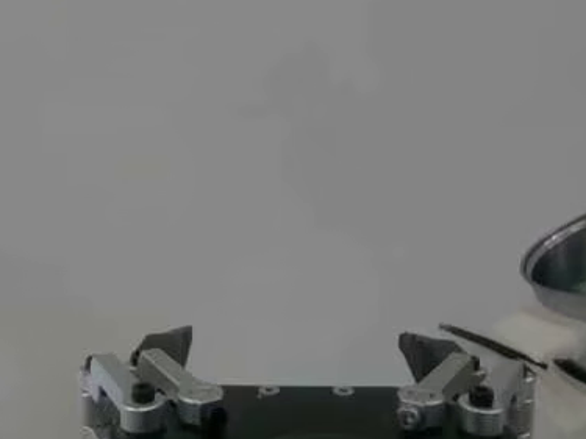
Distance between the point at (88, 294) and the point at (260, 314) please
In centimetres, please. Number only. 21.9
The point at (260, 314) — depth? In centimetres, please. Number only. 65.4
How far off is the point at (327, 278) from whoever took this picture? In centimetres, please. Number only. 65.6
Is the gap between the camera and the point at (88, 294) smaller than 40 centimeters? No
